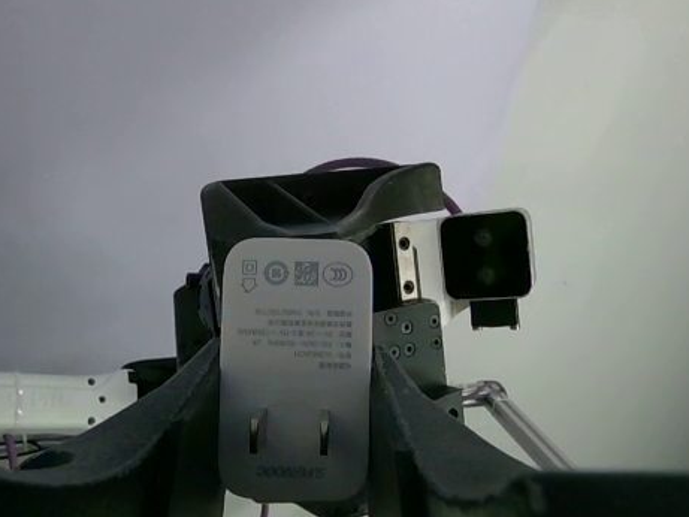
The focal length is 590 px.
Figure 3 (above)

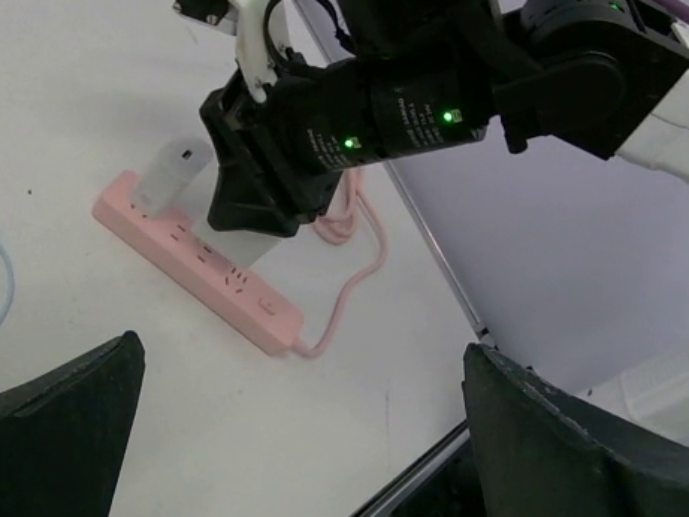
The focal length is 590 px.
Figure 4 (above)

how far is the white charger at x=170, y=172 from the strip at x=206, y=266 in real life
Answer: 9 cm.
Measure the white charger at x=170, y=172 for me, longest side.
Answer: 7 cm.
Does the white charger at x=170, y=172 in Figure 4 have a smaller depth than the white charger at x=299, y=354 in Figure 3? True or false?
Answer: False.
